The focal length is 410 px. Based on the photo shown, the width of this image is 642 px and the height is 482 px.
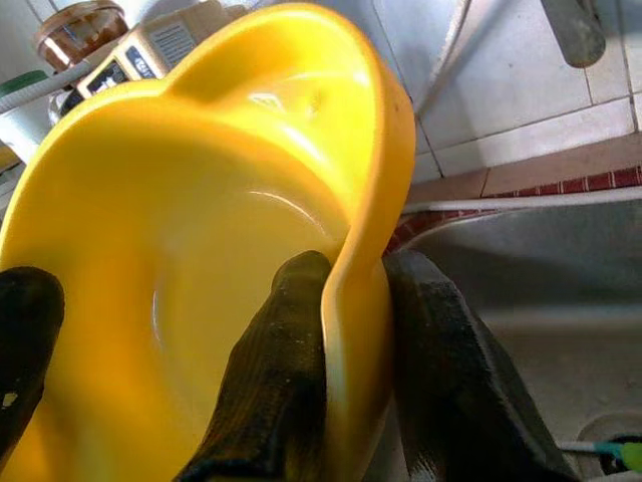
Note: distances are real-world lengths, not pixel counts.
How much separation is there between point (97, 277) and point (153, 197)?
34mm

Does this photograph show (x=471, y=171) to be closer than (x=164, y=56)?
No

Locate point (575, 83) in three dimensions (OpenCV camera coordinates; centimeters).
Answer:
(24.3, -14.5, 37.9)

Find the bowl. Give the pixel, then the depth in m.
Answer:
(201,261), 0.138 m

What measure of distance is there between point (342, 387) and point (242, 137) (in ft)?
0.23

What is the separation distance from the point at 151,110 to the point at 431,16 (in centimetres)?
38.7

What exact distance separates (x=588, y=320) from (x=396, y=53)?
0.34 m

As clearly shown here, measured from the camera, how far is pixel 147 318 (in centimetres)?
14.3

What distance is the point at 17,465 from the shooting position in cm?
11.7

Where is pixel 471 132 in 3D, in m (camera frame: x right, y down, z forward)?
(0.171, -0.117, 0.450)

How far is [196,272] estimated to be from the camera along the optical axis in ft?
0.46

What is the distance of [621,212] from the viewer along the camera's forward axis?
0.34 m

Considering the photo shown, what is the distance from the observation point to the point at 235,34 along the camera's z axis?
74 mm

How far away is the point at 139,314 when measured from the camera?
14.2 centimetres

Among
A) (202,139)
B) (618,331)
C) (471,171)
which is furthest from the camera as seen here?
(471,171)

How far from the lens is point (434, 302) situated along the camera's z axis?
69 millimetres

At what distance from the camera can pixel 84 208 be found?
0.12 meters

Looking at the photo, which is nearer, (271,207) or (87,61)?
(271,207)
